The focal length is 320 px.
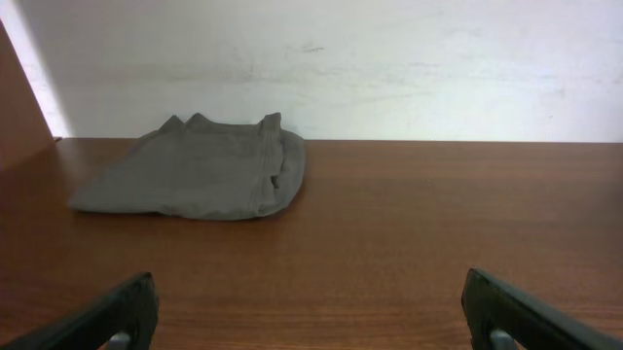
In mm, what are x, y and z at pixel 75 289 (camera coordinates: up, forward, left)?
(-112, 307, 233)

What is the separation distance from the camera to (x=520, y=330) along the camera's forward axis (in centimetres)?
7.0

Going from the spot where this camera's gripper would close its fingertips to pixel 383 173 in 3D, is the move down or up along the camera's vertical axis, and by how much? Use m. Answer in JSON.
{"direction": "up", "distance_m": 0.037}

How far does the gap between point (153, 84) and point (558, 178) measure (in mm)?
718

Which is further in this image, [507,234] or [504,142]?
[504,142]

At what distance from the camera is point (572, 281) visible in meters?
0.32

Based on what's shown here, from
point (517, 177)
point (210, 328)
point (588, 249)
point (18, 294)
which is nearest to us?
point (210, 328)

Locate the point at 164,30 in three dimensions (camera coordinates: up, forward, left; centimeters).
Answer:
(25.2, 54.5, 25.8)

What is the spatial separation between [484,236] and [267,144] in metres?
0.34

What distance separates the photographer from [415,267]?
332 millimetres

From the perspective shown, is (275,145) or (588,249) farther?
(275,145)

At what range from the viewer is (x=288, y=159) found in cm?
49.1

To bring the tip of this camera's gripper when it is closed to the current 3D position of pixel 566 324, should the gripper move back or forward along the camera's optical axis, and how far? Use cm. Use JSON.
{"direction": "back", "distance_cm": 3.4}

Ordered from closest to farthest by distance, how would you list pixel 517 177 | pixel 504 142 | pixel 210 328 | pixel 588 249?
pixel 210 328, pixel 588 249, pixel 517 177, pixel 504 142

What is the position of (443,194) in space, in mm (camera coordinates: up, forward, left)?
(-28, 454, -187)

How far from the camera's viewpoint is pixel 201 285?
0.31 m

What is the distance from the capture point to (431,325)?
0.898 ft

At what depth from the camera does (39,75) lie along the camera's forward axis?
0.59 metres

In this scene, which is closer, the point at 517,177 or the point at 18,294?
the point at 18,294

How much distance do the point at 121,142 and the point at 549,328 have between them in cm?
71.2

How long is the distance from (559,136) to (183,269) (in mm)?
702

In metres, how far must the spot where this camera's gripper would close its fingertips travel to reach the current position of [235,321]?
0.22

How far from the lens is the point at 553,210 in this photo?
420 mm

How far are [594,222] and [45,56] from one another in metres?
0.91

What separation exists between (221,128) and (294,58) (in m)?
0.19

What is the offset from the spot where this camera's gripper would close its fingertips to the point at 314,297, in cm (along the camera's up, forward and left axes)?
(-8.2, 20.4, -0.3)

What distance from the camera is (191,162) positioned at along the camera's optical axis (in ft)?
1.62
